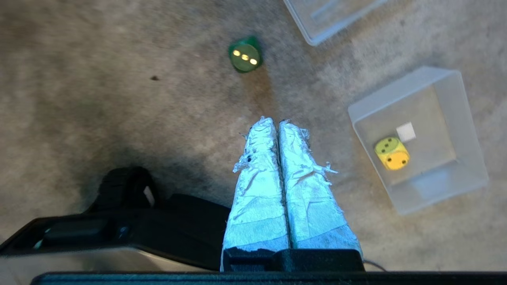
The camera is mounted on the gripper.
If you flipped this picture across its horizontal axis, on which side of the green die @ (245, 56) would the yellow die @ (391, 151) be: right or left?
right

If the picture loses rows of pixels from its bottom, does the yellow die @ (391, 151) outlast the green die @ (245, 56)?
no

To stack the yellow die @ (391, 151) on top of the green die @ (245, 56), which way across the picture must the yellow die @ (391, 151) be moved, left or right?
left

